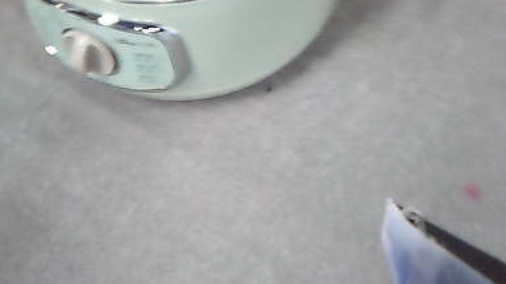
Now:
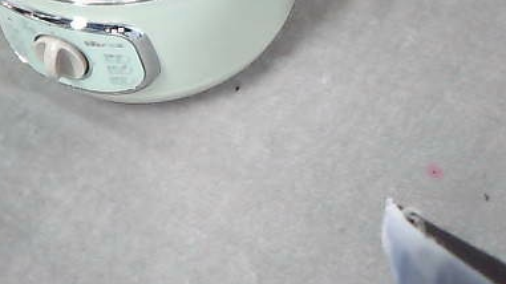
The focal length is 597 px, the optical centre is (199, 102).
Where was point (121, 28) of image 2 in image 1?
[154, 27]
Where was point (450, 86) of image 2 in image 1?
[496, 102]
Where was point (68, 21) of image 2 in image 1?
[97, 16]
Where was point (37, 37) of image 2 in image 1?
[66, 31]
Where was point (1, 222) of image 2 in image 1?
[20, 215]
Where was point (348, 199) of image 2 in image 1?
[380, 216]
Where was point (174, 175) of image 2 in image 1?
[199, 178]
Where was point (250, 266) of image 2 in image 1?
[273, 279]
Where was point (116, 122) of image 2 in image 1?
[141, 117]
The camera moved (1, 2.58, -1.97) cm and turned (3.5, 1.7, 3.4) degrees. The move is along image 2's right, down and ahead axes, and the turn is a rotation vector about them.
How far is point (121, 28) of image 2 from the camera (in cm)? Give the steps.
Match in image 1: (154, 27)
Lens distortion: small
Without the rotation = (154, 27) rotated by (-3.5, -1.7, -3.4) degrees = (133, 67)
Parallax in y = 67 - 28 = 39 px
Pixels from centre = 67 - 102 = -35 px
Depth = (focal length · move down - pixels from centre · move ahead) / parallax = (597 · 2.58 - (-35) · (-1.97)) / 39 = (1540.26 - 68.95) / 39 = 1471.31 / 39 = 37.7 cm
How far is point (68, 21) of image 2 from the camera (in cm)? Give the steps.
Match in image 1: (97, 16)
Lens distortion: small
Without the rotation = (97, 16) rotated by (-3.5, -1.7, -3.4) degrees = (76, 59)
Parallax in y = 59 - 21 = 38 px
Pixels from centre = 59 - 102 = -43 px
Depth = (focal length · move down - pixels from centre · move ahead) / parallax = (597 · 2.58 - (-43) · (-1.97)) / 38 = (1540.26 - 84.71) / 38 = 1455.55 / 38 = 38.3 cm
